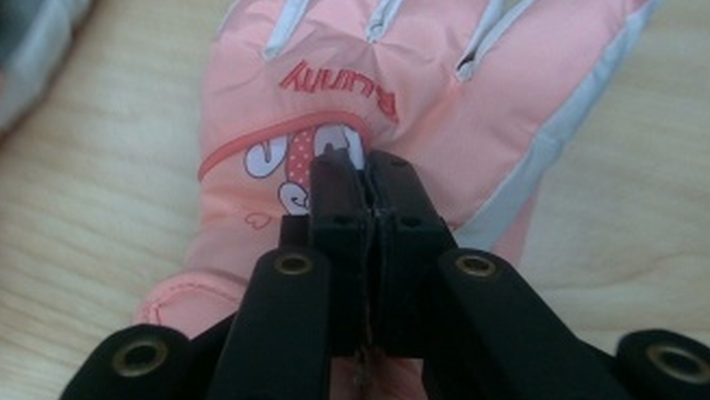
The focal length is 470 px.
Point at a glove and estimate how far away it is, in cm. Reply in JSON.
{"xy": [372, 55], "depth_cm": 13.4}
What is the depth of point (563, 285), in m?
0.15
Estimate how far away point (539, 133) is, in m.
0.11
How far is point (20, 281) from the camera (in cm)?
15.1
